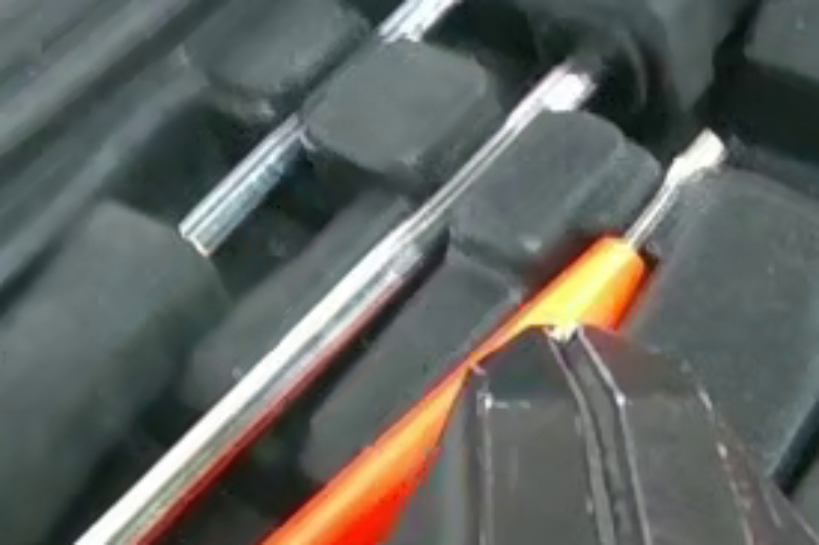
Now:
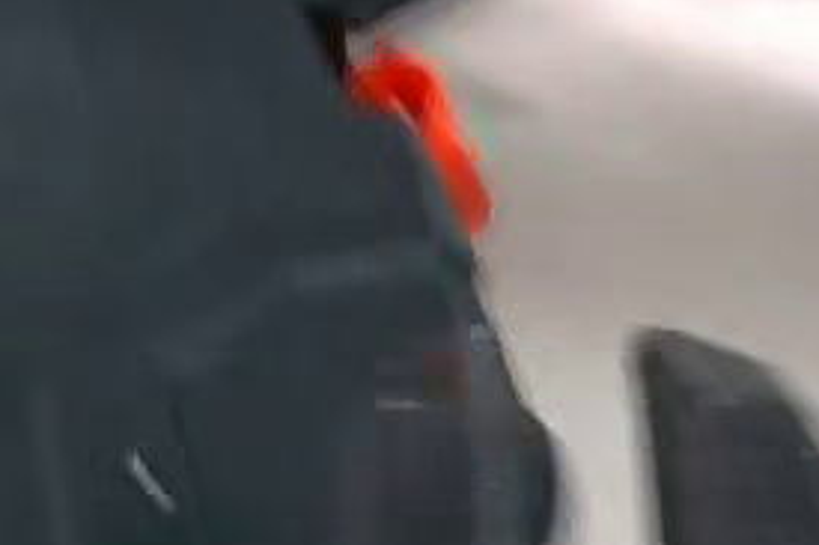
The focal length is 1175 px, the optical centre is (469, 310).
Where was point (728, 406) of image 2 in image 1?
on the gripper
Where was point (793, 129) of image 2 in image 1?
out of view
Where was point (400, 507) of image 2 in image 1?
on the gripper
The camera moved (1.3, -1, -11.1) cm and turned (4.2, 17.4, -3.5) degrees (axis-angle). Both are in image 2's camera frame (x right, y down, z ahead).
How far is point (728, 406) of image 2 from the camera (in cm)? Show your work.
In image 1: it moves with the camera, so can't triangulate
Depth by eye ≈ 8.0 cm
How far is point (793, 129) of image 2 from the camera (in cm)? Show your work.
In image 1: out of view, so can't triangulate
Depth by eye ≈ 32.8 cm
